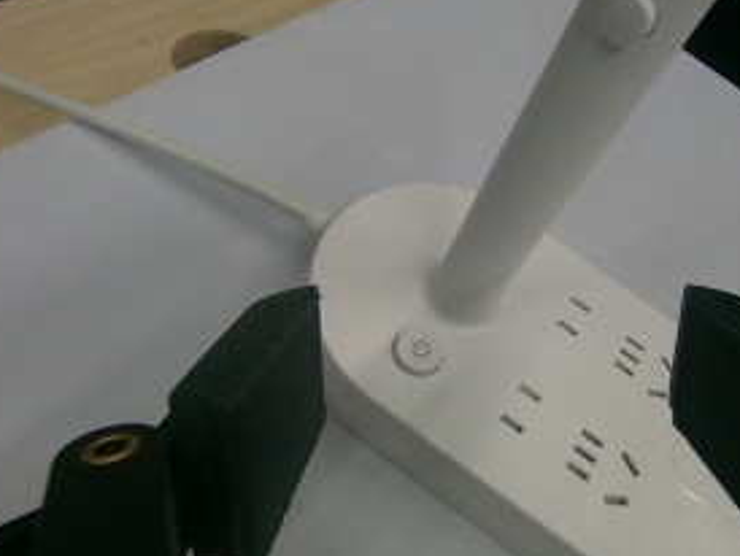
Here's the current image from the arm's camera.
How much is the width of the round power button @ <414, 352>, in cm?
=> 1.5
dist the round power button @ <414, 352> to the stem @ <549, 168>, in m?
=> 0.072
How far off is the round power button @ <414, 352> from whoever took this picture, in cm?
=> 18.0
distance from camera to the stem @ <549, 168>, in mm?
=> 137
